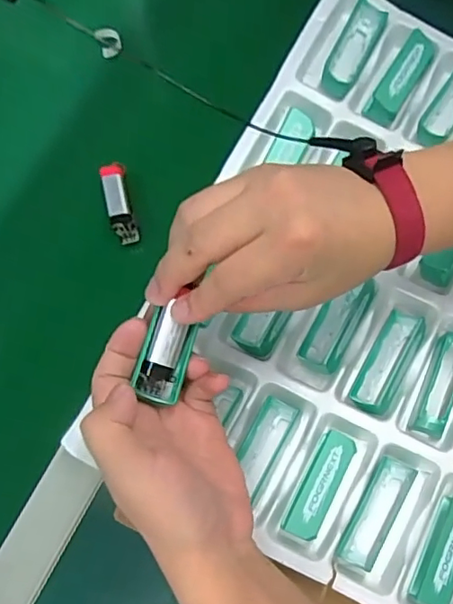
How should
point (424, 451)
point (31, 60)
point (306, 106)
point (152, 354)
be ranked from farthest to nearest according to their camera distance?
1. point (31, 60)
2. point (306, 106)
3. point (424, 451)
4. point (152, 354)

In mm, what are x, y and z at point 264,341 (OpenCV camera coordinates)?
(29, 32, 406)

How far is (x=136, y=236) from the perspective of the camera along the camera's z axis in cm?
48.5

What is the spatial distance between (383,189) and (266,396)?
0.549 ft

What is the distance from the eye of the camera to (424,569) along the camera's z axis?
338 millimetres

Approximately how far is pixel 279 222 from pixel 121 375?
0.431 ft

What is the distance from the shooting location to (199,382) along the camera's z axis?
13.11 inches

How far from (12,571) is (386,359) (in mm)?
312

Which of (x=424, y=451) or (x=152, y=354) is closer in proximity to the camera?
(x=152, y=354)

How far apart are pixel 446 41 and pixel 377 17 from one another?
6.3 cm

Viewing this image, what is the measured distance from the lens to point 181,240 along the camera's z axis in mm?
302

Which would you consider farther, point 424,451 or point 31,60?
point 31,60

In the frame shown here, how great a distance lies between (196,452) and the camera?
316 mm

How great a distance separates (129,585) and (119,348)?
0.185 m

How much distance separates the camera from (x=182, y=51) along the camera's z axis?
0.679 meters

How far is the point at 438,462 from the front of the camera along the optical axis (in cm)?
35.5

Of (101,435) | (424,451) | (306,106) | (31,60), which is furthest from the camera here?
(31,60)

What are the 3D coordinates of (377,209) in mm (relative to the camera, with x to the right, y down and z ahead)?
(85, -49, 307)

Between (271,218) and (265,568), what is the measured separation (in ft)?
0.637

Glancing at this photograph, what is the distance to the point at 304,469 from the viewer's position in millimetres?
369

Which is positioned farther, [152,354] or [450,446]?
[450,446]

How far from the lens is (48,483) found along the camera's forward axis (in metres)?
0.392

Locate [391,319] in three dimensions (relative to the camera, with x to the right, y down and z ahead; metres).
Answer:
(0.128, 0.015, 0.408)
